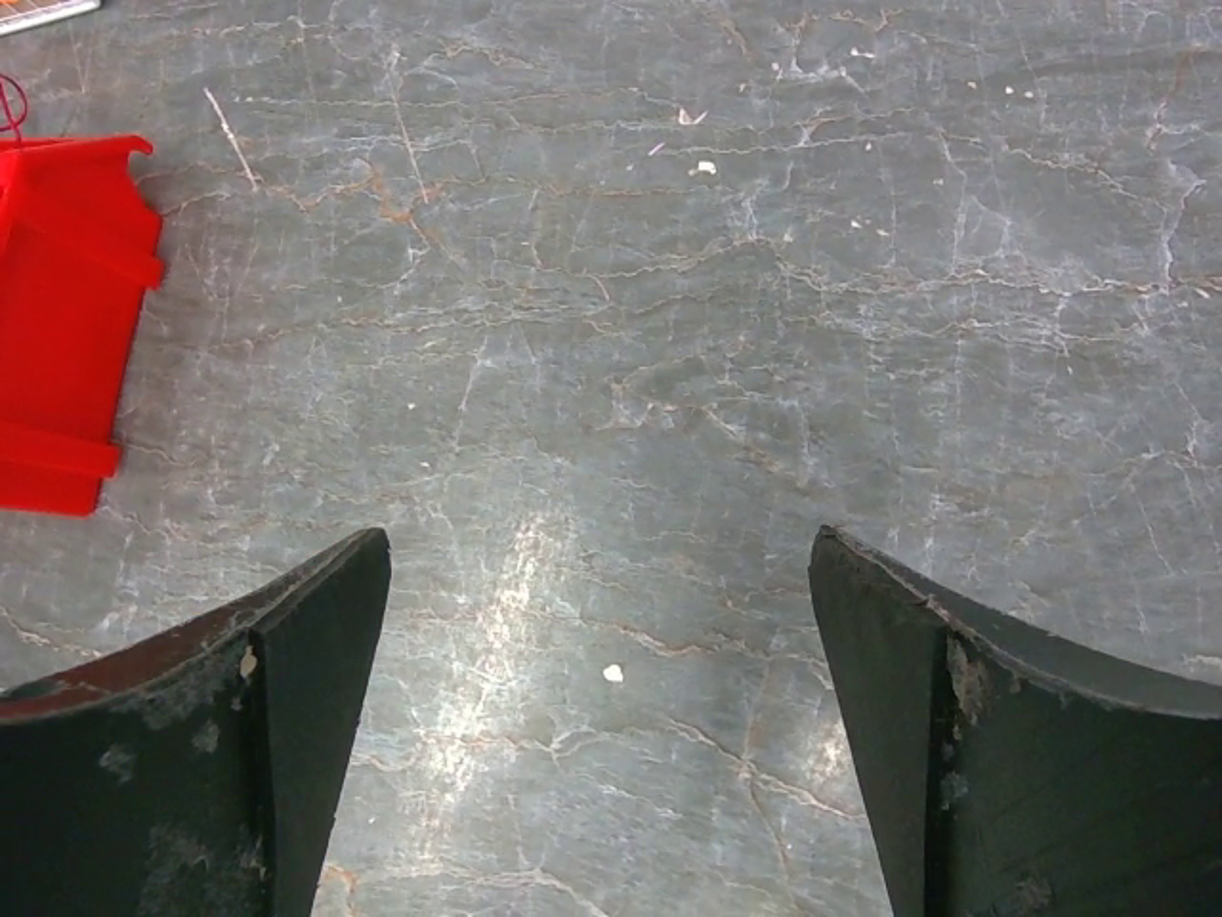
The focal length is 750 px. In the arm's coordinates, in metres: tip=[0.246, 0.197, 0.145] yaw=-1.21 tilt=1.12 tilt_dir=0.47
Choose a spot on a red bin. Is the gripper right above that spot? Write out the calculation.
Red bin: at (79, 230)
Spot straight below the gripper: (677, 586)
Offset right in the image ≈ -0.236 m
Offset up in the image ≈ 0.145 m
Image right, in the arm's axes = (cos(yaw), sin(yaw)) = (cos(-1.21), sin(-1.21)) = (0.353, -0.936)
Image up, in the arm's axes = (-sin(yaw), cos(yaw)) = (0.936, 0.353)
Move = offset right * image right + offset up * image up = -0.236 * (0.353, -0.936) + 0.145 * (0.936, 0.353) = (0.052, 0.272) m
New position = tip + move = (0.246, 0.197) + (0.052, 0.272) = (0.298, 0.469) m
Distance to move = sqrt(0.052^2 + 0.272^2) = 0.277 m
Lined up (within 0.02 m)? 0.277 >= 0.02, so no
